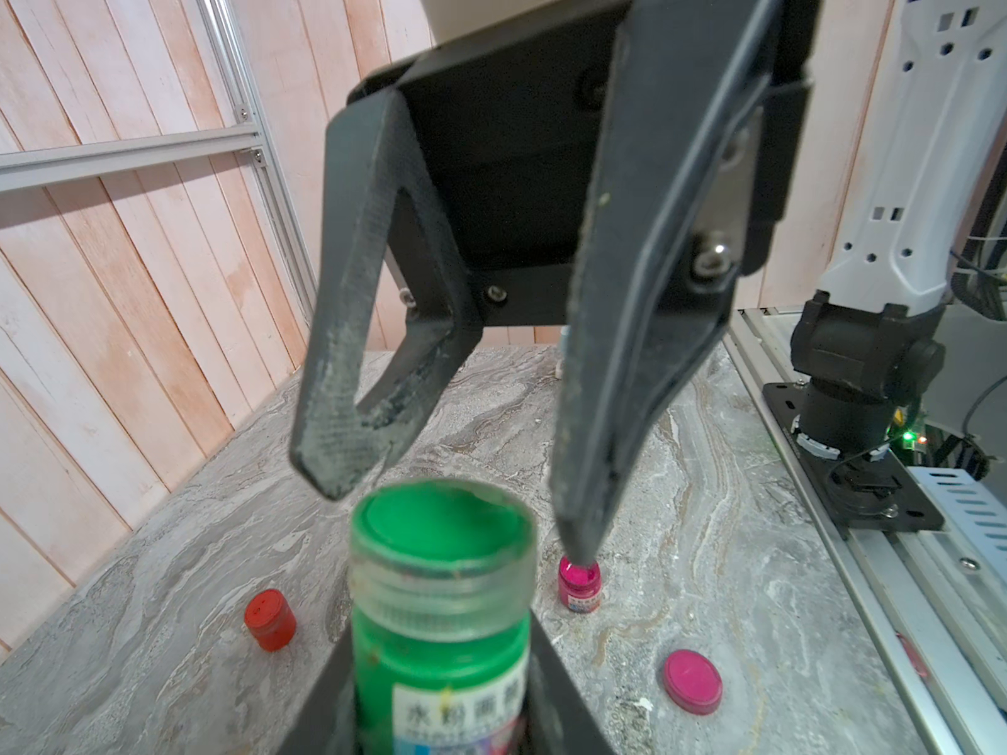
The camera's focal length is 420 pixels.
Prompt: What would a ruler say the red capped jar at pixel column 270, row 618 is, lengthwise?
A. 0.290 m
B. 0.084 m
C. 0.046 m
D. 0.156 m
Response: C

